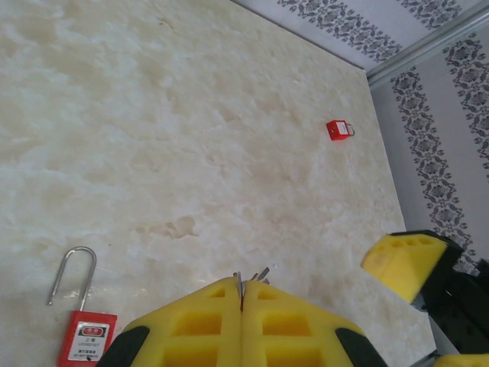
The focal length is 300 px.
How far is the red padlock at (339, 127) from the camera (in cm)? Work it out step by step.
True size ≈ 4.2 cm
Endpoints: (336, 120), (344, 138)
Size in the image = √((344 - 336)² + (138 - 120)²) = 20 px
Distance = focal length · true size / size in the image = 300 · 4.2 / 20 = 63.0 cm
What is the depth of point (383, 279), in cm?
23.4
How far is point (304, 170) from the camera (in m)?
0.547
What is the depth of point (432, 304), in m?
0.240
